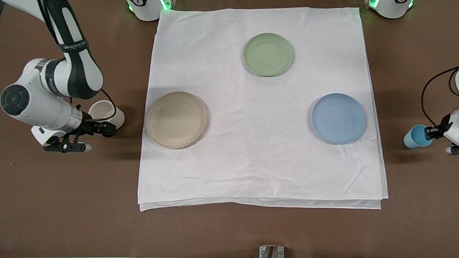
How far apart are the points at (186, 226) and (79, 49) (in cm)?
64.8
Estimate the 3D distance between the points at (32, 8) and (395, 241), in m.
1.204
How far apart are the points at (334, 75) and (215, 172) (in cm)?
60.4
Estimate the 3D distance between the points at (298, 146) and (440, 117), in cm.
55.8
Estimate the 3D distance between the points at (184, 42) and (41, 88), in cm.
60.3
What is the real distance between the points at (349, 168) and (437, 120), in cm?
39.6
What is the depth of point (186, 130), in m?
1.103
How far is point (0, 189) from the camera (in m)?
1.047
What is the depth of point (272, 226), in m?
0.990
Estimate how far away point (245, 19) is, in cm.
127.7
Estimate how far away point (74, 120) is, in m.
0.803
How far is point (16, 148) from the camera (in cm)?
110.1
